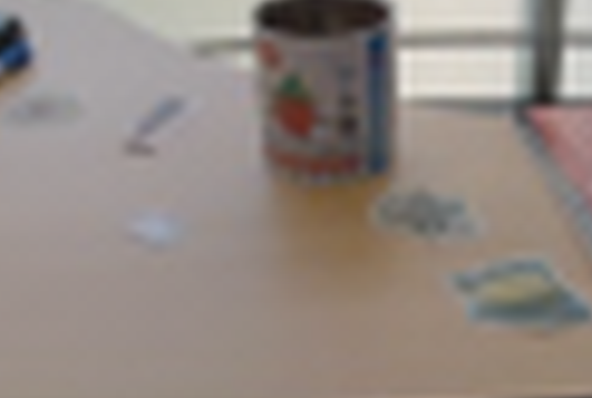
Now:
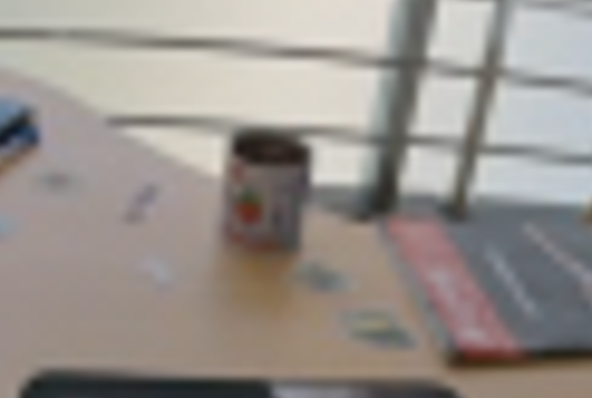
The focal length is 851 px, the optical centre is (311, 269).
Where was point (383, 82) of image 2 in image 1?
out of view
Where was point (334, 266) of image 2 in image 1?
[450, 194]
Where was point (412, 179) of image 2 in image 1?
[573, 85]
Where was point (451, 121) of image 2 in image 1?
out of view
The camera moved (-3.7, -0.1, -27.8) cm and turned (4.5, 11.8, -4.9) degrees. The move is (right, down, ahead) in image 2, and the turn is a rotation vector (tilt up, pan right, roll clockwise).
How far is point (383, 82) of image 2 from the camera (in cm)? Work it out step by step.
Match in image 1: out of view, so can't triangulate
Depth by eye ≈ 212.3 cm
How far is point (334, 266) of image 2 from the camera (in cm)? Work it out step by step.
Match in image 1: (450, 194)
Lens distortion: small
Corrected for the turn = (450, 194) rotated by (-4.5, -11.8, 4.9) degrees = (276, 266)
Shift in x = 276 - 334 = -58 px
Pixels from centre = 276 - 311 = -35 px
Depth = (focal length * move right - pixels from centre * move ahead) / shift = (851 * (-3.7) - (-35) * (-27.8)) / (-58) = (-3148.7 - 973) / (-58) = -4121.7 / (-58) = 71.1 cm
